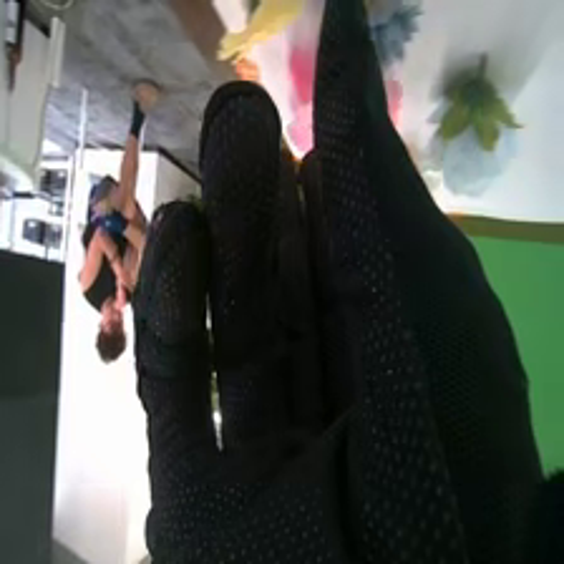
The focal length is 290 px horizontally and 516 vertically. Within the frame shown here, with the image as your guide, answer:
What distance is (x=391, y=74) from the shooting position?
16.8cm

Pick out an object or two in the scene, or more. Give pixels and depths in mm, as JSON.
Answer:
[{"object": "greyish-blue flower", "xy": [394, 31], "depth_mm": 146}, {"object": "upturned pale bloom", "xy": [472, 164], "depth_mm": 153}]

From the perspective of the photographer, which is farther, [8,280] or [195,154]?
[195,154]

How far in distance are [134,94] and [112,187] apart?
1.374 feet

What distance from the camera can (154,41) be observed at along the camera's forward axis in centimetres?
166.8

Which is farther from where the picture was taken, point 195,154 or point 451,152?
point 195,154

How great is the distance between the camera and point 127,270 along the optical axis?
2081 millimetres

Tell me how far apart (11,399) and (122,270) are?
166.6cm

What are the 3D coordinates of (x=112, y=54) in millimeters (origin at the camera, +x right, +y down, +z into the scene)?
(-1105, -814, 1803)

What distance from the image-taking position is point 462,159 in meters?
0.155

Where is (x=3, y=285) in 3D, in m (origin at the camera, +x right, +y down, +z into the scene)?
(-0.528, 0.006, 0.531)

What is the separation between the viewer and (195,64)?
1.768m

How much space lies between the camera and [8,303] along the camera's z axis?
53.7cm

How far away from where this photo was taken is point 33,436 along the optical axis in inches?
22.68

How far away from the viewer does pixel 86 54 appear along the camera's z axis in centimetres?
182.9

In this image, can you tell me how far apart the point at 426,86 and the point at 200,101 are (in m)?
2.133

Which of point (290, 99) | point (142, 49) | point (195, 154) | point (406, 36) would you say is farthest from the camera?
point (195, 154)

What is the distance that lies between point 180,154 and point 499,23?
2993mm
